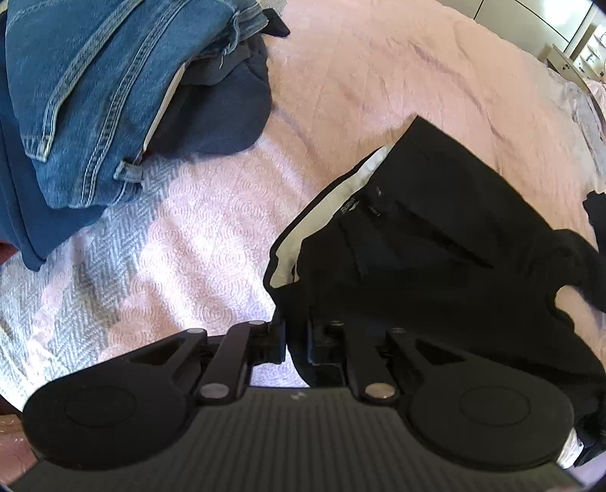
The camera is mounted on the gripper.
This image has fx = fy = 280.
the surface at (x=366, y=358) / the pink bedspread @ (x=378, y=76) distance: 0.533 metres
the surface at (x=186, y=193)–the dark navy garment @ (x=219, y=113) distance: 0.095 metres
the surface at (x=214, y=219) distance from the surface at (x=253, y=291): 0.084 metres
Euclidean distance the surface at (x=137, y=306) to the surface at (x=228, y=248): 0.102 metres
